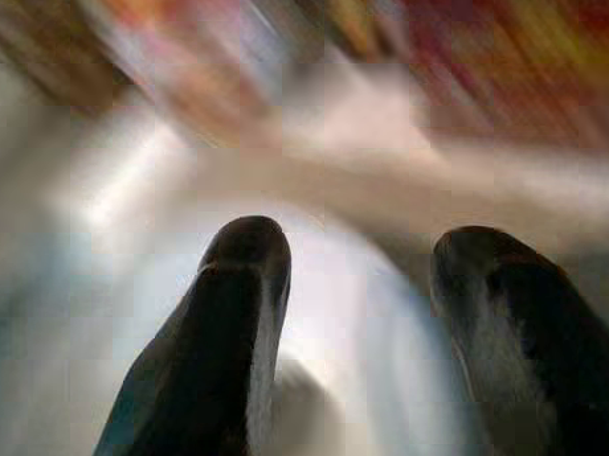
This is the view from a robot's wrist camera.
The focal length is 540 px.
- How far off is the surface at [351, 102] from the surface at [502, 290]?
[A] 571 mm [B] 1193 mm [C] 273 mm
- [C]
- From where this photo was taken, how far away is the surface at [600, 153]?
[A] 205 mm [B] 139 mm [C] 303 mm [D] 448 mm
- [A]
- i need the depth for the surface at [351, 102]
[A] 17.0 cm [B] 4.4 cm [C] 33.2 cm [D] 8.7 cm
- [C]
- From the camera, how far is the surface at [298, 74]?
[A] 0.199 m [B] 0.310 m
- [B]
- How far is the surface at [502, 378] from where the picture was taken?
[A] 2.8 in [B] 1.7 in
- [A]
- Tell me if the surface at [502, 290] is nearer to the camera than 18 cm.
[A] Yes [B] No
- [A]
